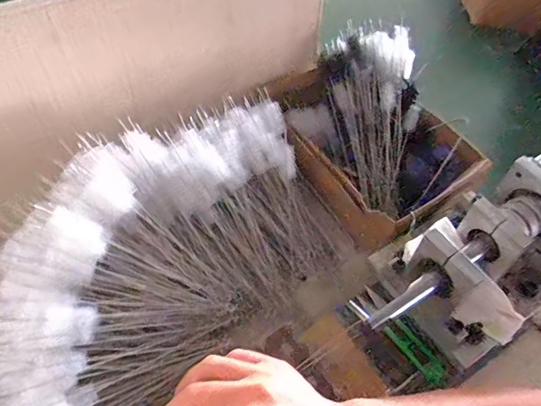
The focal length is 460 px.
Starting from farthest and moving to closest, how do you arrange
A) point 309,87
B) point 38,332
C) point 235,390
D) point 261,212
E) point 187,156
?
point 309,87, point 261,212, point 187,156, point 38,332, point 235,390

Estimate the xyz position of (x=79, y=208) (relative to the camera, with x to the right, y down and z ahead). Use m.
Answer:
(-0.178, 0.005, 0.437)

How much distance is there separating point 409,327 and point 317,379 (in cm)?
11.6

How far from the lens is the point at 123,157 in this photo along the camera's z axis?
1.520ft

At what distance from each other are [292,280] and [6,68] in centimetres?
37.4

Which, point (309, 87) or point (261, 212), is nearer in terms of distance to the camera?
point (261, 212)

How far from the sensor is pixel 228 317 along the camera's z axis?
1.664 feet

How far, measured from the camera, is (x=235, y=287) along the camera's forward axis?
52.1 cm

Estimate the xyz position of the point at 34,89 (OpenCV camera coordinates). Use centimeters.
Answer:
(-24.5, -11.8, 48.7)

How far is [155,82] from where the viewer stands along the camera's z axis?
561mm

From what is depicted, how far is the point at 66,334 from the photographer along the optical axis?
1.287ft

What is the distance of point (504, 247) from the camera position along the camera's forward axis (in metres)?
0.428

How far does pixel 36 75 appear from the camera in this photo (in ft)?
1.573

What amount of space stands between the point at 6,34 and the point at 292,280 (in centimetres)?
38.9

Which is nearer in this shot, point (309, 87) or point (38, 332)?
point (38, 332)

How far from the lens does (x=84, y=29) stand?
48.0 cm

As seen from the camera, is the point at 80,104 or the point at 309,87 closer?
the point at 80,104

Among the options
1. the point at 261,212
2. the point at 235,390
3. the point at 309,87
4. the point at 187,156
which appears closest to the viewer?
the point at 235,390

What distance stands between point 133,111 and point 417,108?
38.5 centimetres

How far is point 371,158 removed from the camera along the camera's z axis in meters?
0.637

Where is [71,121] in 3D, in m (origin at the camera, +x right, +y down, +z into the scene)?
(-0.225, -0.092, 0.529)

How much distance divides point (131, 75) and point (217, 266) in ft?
0.787

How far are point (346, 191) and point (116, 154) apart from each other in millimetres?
270
